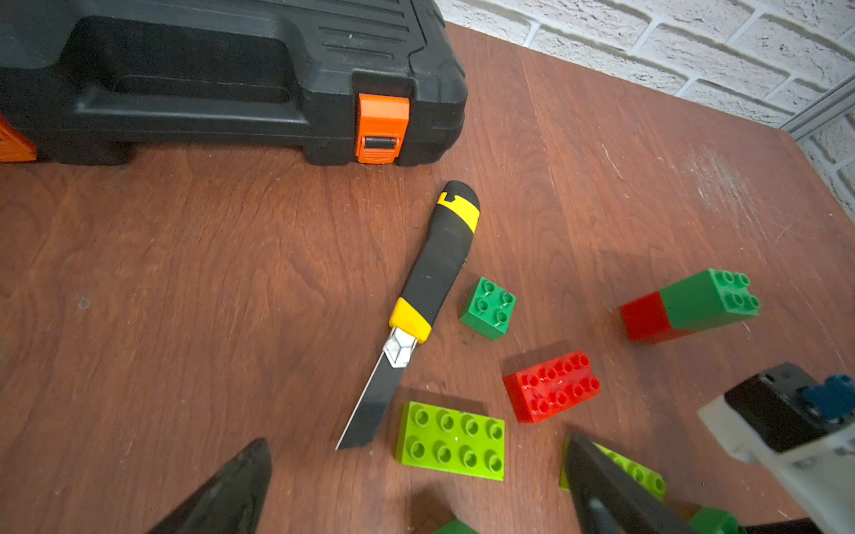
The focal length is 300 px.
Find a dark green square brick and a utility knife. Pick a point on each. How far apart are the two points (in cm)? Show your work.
Dark green square brick: pixel (488, 307), depth ≈ 21.7 cm
Utility knife: pixel (430, 277), depth ≈ 22.1 cm
Gap in the image plane ≈ 4.6 cm
Depth gap = 22.1 − 21.7 = 0.4 cm
Straight-line distance = √(gap in the image plane² + depth gap²) = √(4.6² + 0.4²) = 4.6 cm
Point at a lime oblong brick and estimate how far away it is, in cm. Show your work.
Location: (450, 441)
Edges: (399, 431), (504, 450)
Size in the image = √((504 − 399)² + (450 − 431)²) = 107 px
Actual size ≈ 6.6 cm
Distance = focal length × actual size ÷ size in the image = 300 × 6.6 ÷ 107 = 18.5 cm
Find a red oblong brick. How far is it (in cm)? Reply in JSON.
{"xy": [550, 386], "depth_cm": 21.2}
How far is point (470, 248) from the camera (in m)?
0.261
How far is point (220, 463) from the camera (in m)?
0.161
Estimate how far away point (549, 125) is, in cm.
36.7
